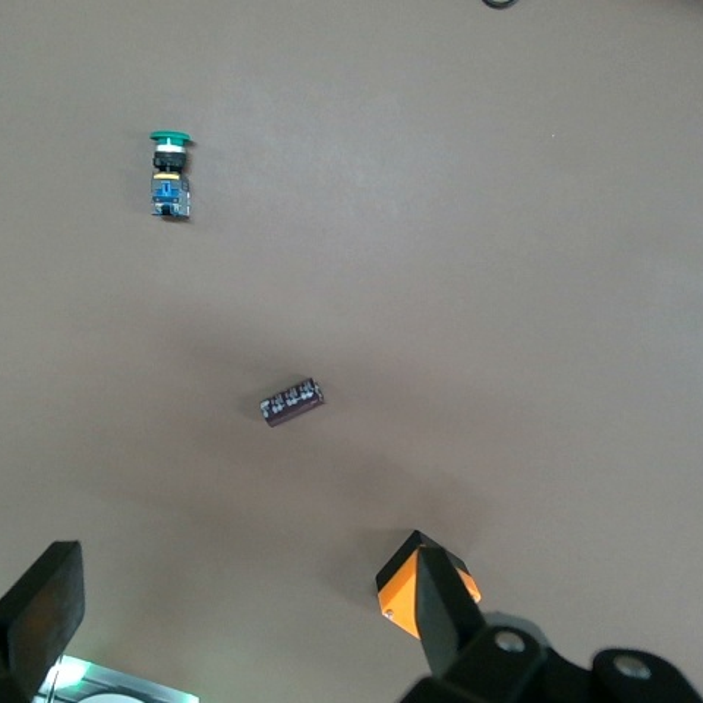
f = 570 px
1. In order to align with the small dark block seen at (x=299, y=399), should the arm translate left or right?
right
